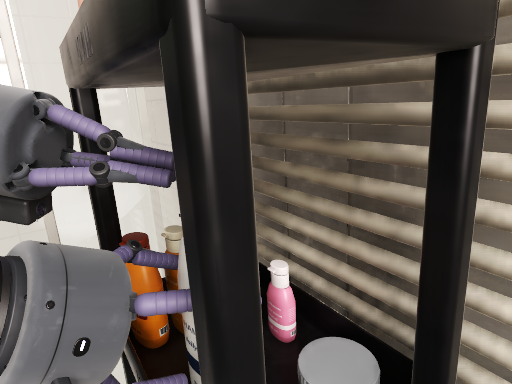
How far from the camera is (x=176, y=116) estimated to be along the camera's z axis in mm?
123

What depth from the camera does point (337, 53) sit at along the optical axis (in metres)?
0.187

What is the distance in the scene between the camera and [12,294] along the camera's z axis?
0.167 m

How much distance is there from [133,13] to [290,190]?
368mm

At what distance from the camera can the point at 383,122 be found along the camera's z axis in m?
0.331

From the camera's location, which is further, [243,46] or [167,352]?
[167,352]

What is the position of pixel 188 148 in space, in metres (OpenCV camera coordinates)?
(-0.024, -0.015, 0.120)

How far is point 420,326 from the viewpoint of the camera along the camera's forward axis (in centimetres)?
27.0

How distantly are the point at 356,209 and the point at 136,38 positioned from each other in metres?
0.308

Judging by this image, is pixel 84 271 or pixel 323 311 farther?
pixel 323 311

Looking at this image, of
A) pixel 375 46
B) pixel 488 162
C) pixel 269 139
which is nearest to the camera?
pixel 375 46

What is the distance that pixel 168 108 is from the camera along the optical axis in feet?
0.419

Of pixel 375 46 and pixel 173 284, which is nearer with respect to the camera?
pixel 375 46

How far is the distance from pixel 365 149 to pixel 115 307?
271 mm

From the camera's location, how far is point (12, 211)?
26.8 cm

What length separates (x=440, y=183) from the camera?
0.234 metres

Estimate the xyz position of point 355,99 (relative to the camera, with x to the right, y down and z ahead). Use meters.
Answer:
(0.134, -0.125, 0.463)

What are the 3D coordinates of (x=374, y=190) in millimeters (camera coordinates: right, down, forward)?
(121, -2, 351)

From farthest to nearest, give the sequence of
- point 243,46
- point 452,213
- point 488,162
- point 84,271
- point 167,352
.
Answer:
point 167,352
point 488,162
point 452,213
point 84,271
point 243,46

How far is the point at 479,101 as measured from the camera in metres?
0.211

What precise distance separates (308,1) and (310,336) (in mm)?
377

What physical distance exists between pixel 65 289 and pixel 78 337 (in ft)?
0.083

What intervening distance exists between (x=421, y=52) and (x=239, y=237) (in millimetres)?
168
